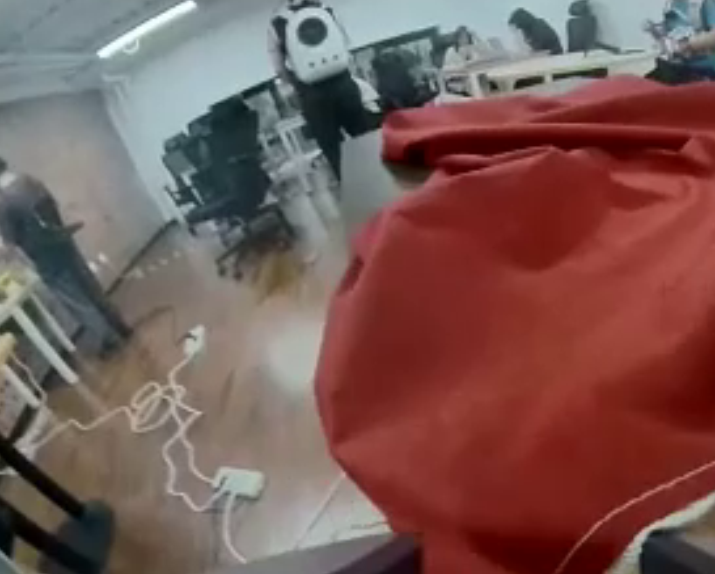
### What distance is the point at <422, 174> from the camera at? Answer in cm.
64 cm

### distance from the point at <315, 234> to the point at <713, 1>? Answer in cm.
308 cm

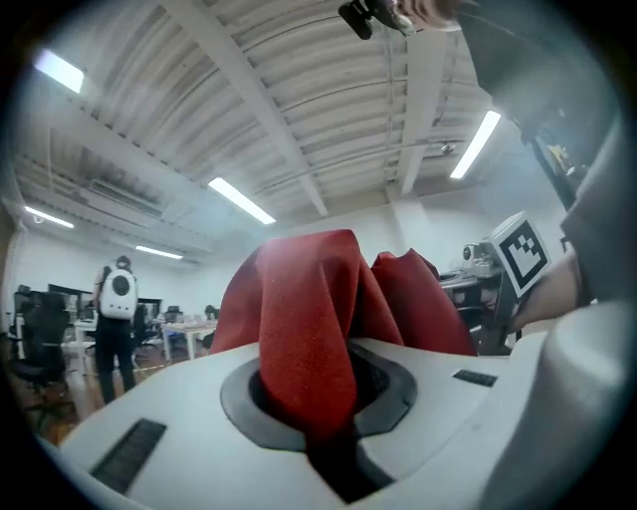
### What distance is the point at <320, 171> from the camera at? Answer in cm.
226 cm

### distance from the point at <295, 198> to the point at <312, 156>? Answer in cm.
100 cm

